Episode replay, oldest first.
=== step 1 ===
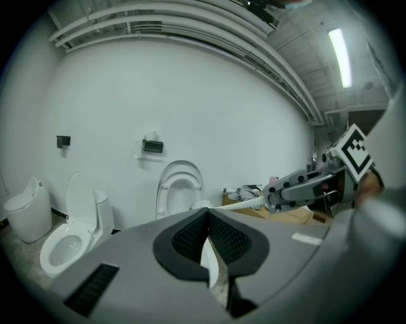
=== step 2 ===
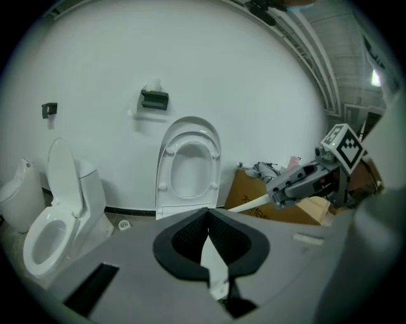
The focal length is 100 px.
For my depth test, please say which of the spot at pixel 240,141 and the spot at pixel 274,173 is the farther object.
the spot at pixel 240,141
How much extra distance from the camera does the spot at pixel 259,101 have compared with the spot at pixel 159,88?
roughly 0.259 m
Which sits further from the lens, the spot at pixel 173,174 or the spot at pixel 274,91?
the spot at pixel 274,91
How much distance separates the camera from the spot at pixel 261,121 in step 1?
roughly 1.211 m
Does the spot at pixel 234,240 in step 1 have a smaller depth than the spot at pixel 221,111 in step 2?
yes
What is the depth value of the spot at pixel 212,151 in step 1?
roughly 1.025 m
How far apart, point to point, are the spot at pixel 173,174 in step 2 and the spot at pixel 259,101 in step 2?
roughly 0.993 m
